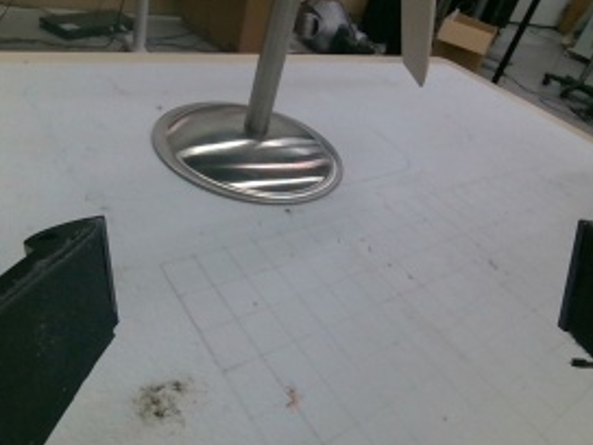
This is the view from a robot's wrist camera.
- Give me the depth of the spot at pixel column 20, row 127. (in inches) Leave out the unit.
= 12.5
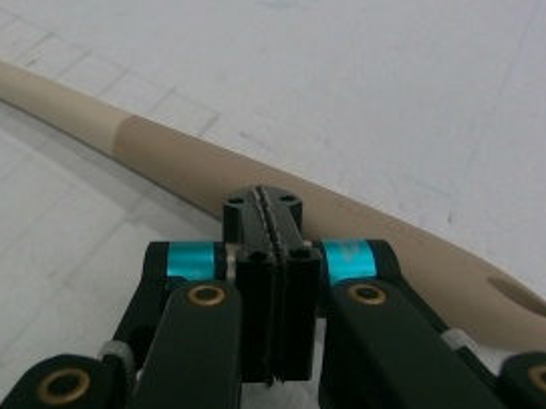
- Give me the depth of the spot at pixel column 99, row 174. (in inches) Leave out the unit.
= 5.0
